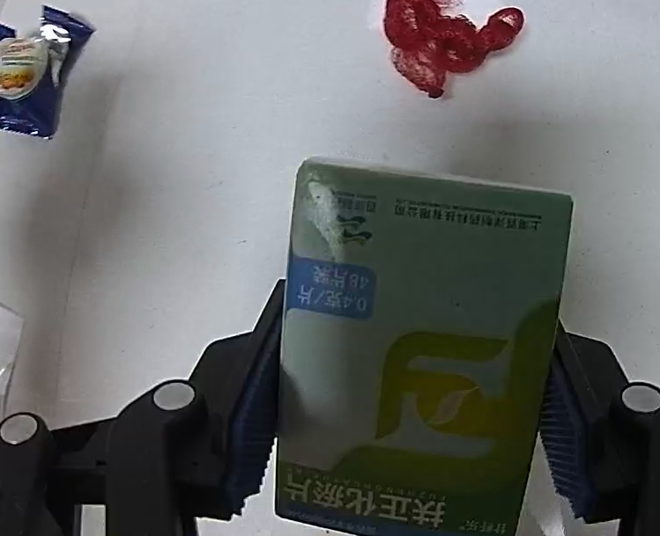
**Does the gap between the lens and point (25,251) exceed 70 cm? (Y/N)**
N

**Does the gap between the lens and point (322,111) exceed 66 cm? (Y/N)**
N

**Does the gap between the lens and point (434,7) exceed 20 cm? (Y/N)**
Y

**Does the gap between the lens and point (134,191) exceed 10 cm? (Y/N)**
Y

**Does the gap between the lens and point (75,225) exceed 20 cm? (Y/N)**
Y

